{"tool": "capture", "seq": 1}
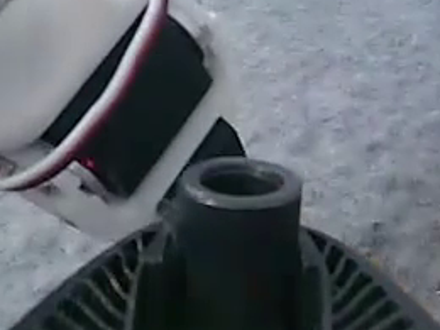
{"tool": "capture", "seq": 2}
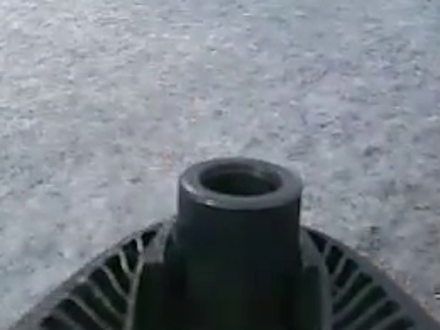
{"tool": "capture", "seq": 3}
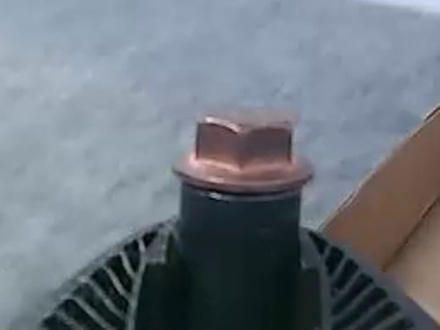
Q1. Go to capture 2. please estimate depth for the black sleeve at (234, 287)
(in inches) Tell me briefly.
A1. Somewhere near 4.5in.

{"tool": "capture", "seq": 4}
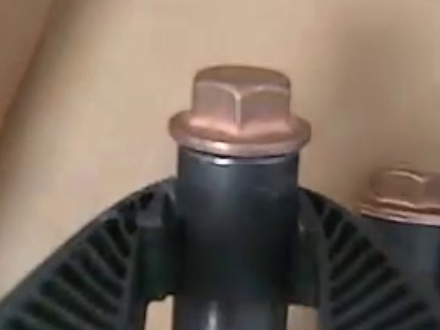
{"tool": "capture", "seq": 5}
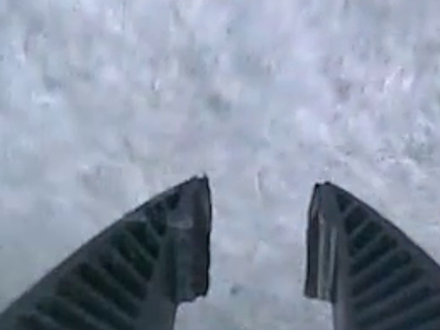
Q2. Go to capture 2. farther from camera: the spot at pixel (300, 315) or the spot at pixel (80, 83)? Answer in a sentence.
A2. The spot at pixel (80, 83) is farther.

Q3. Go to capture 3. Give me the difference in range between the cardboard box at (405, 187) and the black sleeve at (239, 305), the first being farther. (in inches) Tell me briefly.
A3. By about 5.4in.

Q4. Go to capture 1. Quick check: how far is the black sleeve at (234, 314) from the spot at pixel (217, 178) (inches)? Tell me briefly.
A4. Around 0.8in, point to point.

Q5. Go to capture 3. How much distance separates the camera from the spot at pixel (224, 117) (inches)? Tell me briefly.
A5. Approximately 4.4in.

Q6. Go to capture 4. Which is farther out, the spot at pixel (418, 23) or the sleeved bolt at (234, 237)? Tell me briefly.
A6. the spot at pixel (418, 23)

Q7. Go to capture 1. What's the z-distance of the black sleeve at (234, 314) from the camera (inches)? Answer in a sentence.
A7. I'd say 4.6in.

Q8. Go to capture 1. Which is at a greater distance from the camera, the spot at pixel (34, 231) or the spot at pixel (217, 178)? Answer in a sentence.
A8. It's the spot at pixel (34, 231).

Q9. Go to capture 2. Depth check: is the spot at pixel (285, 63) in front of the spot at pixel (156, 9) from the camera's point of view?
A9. yes

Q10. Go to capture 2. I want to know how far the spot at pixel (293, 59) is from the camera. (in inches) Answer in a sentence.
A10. I'd say 14.1in.

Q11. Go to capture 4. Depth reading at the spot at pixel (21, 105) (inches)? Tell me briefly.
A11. Roughly 6.4in from the viewpoint.

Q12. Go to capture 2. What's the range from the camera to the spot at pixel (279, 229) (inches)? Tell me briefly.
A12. Around 4.4in.

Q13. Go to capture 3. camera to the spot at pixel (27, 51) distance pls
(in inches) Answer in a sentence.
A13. It's about 16.7in away.

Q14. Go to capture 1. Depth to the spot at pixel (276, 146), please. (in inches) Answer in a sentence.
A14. The camera is 11.6in from the spot at pixel (276, 146).

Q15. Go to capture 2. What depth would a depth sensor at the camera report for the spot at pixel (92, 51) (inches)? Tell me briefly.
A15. Depth: 15.5in.

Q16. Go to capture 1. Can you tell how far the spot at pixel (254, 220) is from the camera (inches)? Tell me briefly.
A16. Approximately 4.3in.

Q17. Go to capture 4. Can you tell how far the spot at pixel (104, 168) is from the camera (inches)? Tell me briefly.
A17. Roughly 6.4in.

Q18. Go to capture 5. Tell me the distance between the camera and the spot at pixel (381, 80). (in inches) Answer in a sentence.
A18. The camera is 7.8in from the spot at pixel (381, 80).

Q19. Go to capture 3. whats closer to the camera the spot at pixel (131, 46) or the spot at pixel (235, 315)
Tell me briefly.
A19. Looks like the spot at pixel (235, 315).

